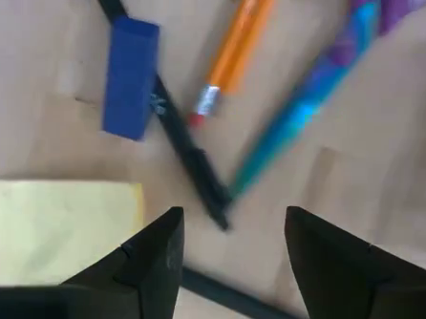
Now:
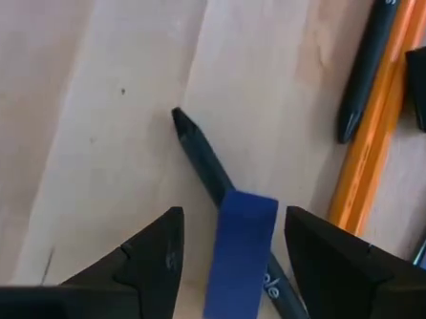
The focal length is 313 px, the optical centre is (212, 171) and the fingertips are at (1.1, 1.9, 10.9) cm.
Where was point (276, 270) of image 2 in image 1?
[160, 91]
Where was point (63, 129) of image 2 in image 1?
out of view
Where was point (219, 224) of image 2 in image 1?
[112, 41]
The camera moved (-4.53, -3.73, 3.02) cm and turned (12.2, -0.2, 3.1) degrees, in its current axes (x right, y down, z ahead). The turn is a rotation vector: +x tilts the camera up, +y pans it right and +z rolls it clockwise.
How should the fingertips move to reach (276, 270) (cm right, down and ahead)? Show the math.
Same point in image 1: (160, 91)
Lens distortion: small
Corrected for the turn = (160, 91) rotated by (-12.2, 0.2, -3.1) degrees = (160, 162)
Parallax in x = 160 - 276 = -116 px
Pixels from centre = 160 - 212 = -52 px
Depth = (focal length * move right - pixels from centre * move ahead) / parallax = (313 * (-4.53) - (-52) * 3.02) / (-116) = (-1417.89 - (-157.04)) / (-116) = -1260.85 / (-116) = 10.9 cm
Right of the camera = (x - centre x) * depth / focal length = (276 - 212) * 10.9 / 313 = 2.2 cm
Down from the camera = (y - centre y) * depth / focal length = (270 - 171) * 10.9 / 313 = 3.4 cm
Offset = (right, down, depth) - fingertips = (2.2, 3.4, 10.9) - (1.1, 1.9, 10.9) = (1.1, 1.5, 0.0) cm
Would the fingertips close on that exact spot? maybe
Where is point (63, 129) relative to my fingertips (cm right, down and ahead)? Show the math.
Same point in image 1: out of view, so can't triangulate
Estimated depth: about 11.9 cm
Right of the camera = (x - centre x) * depth / focal length = (63 - 212) * 11.9 / 313 = -5.7 cm
Down from the camera = (y - centre y) * depth / focal length = (129 - 171) * 11.9 / 313 = -1.6 cm
Offset = (right, down, depth) - fingertips = (-5.7, -1.6, 11.9) - (1.1, 1.9, 10.9) = (-6.8, -3.5, 1.0) cm
Would the fingertips close on that exact spot? no
